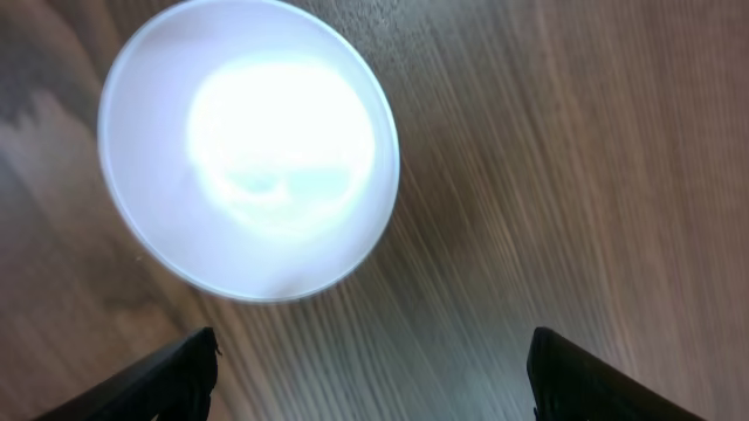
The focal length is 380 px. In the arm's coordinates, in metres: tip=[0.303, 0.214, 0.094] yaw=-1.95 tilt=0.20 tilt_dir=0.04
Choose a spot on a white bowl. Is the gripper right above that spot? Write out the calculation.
White bowl: at (248, 136)
Spot straight below the gripper: (391, 220)
Gap right in the picture ~ -0.073 m
Gap up in the picture ~ 0.043 m
Picture right, in the arm's axes = (cos(yaw), sin(yaw)) = (cos(-1.95), sin(-1.95)) = (-0.370, -0.929)
Picture up, in the arm's axes = (-sin(yaw), cos(yaw)) = (0.929, -0.370)
Move = gap right * picture right + gap up * picture up = -0.073 * (-0.370, -0.929) + 0.043 * (0.929, -0.370) = (0.067, 0.052) m
New position = tip + move = (0.303, 0.214) + (0.067, 0.052) = (0.370, 0.266) m
Length of the move = sqrt(0.067**2 + 0.052**2) = 0.085 m
Lined up (within 0.02 m)? 0.085 >= 0.02, so no
